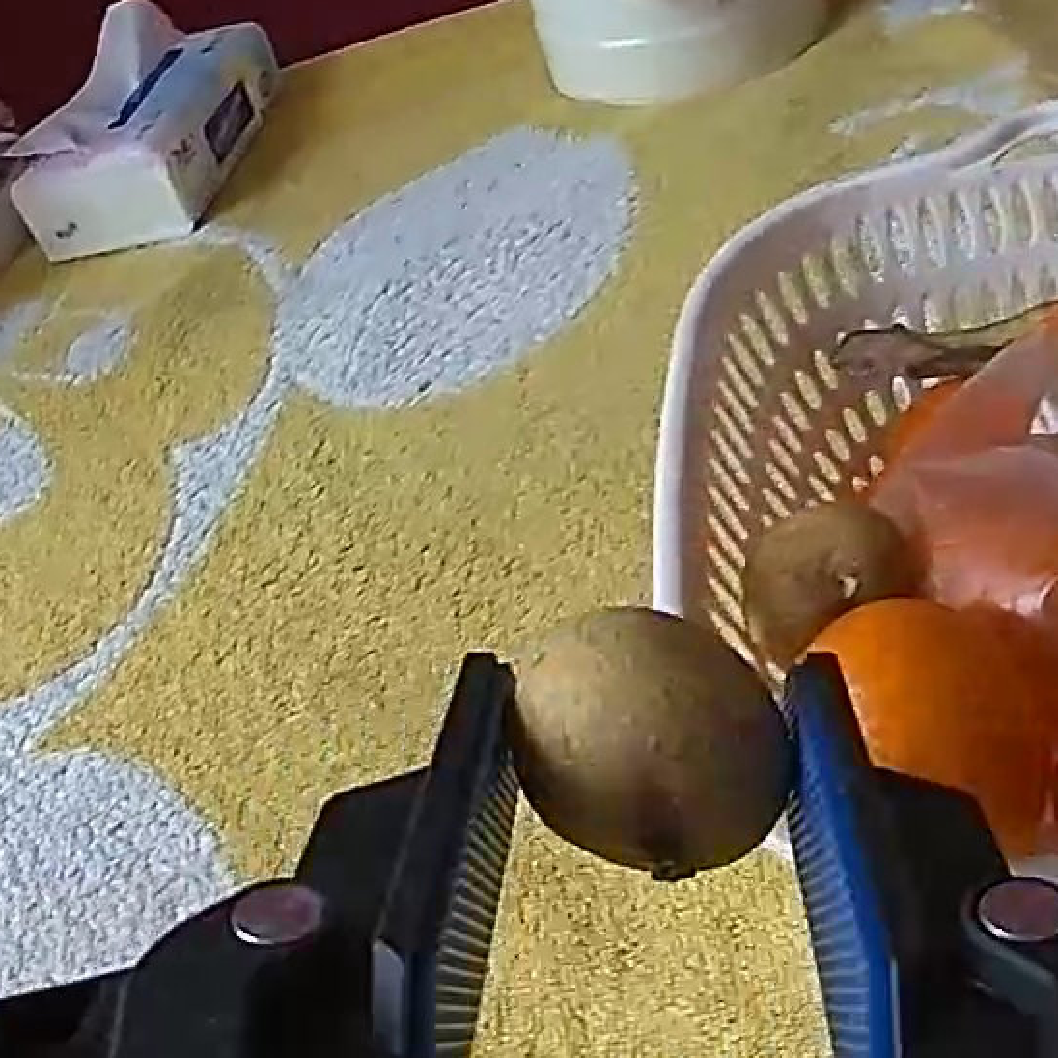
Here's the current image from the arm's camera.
> Sorting detections by x ascending, would the towel at pixel (2, 641) come before or after an object sitting exactly at the image centre?
before
> In standard image coordinates, is the x value of the towel at pixel (2, 641) greater than half the image width?
no
